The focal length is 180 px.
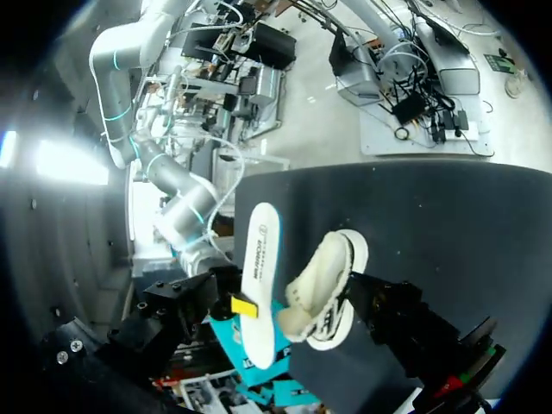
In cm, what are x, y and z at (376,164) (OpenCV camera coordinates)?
(15.6, -7.7, 26.1)

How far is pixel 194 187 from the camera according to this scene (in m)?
0.395

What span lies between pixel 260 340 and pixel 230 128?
3.228 m

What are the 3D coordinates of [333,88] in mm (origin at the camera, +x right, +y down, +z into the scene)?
(413, -970, 1154)

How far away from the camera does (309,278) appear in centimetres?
30.7

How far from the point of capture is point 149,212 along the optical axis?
4.143 metres

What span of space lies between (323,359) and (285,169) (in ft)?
4.902

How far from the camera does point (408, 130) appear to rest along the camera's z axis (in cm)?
69.2

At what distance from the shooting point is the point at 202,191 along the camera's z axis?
1.303ft

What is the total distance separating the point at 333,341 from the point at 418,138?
3.005 ft

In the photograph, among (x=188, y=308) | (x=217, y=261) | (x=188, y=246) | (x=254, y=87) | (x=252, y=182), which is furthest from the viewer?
(x=254, y=87)

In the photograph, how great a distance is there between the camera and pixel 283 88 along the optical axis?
1679 millimetres

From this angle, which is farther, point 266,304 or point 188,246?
point 188,246

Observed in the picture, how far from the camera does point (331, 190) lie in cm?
34.1

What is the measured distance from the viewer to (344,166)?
31.4 cm

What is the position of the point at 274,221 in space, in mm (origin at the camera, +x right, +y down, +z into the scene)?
(-6, 10, 194)

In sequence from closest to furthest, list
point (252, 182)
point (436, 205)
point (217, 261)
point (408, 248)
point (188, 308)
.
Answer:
point (188, 308), point (436, 205), point (408, 248), point (217, 261), point (252, 182)

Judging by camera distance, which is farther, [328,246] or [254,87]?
[254,87]

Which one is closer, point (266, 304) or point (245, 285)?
point (266, 304)

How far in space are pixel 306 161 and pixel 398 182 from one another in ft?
4.151

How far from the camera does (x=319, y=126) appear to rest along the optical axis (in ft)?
4.296

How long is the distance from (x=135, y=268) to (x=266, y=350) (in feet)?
6.409

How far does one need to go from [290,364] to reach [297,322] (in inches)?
13.96
